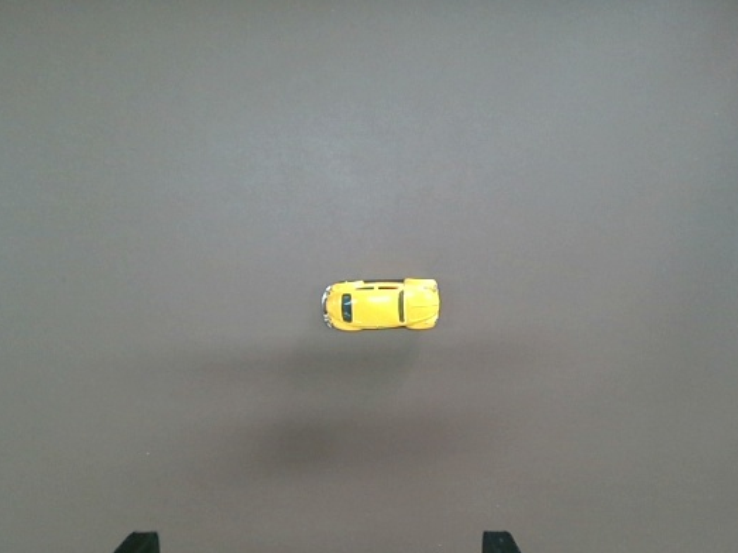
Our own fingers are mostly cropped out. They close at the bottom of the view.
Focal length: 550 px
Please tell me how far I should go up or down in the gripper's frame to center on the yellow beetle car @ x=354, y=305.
Up by 2.3 inches
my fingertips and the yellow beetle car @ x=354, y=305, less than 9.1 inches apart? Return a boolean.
False
